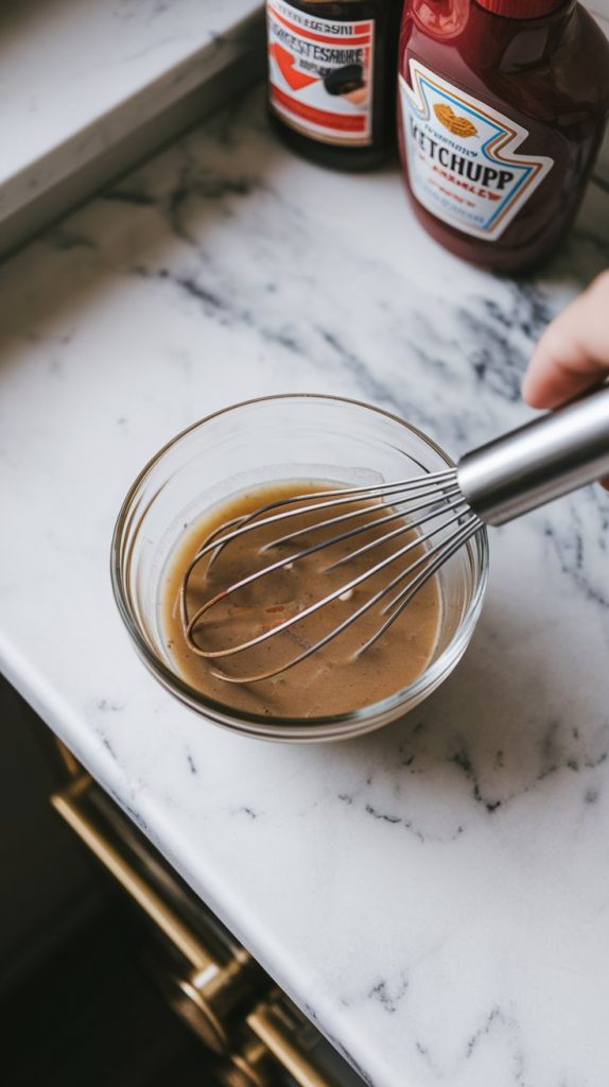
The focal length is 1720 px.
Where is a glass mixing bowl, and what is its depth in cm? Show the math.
Position in the image: (259, 463)
Edge pixels: (135, 483), (480, 597)
Size in the image = sqrt((480 - 135)^2 + (597 - 483)^2) = 363 px
True size: about 14.3 cm
Distance = focal length * true size / size in the image = 1720 * 14.3 / 363 = 67.8 cm
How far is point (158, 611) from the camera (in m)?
0.652
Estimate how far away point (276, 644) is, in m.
0.637
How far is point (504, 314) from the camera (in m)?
0.757
